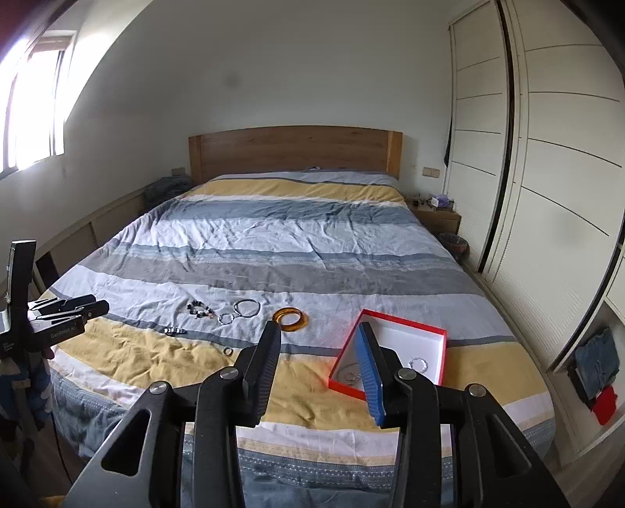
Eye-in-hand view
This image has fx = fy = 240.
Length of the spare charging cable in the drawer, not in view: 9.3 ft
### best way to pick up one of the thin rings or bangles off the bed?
Pinch the rim gently, avoid snagging the fabric.

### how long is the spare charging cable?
9.3 ft

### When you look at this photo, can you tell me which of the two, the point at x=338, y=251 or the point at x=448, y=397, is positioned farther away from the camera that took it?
The point at x=338, y=251 sits farther back.

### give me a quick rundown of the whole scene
A bedroom with a wooden-headboard bed under a striped blue, grey, white and yellow cover, with a window on the left and white sliding wardrobe doors on the right. Several jewelry-like items, including rings and bangles, are spread on the bed beside an open red-edged box with a white interior. Black gripper jaws are in the foreground, and another gripper is visible at the left edge.

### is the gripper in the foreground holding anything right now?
No, its jaws are empty.

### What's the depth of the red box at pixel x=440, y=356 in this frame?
Looks like 452 mm.

